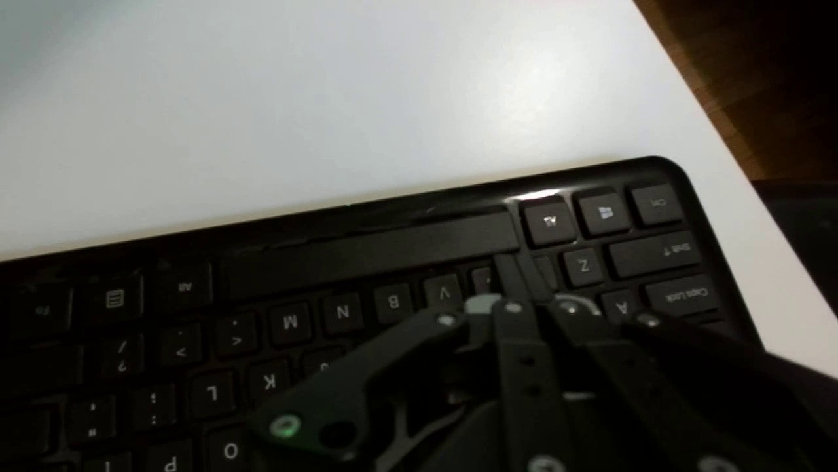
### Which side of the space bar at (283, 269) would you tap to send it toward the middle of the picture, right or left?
Left.

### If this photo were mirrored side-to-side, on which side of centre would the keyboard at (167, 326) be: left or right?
Right.

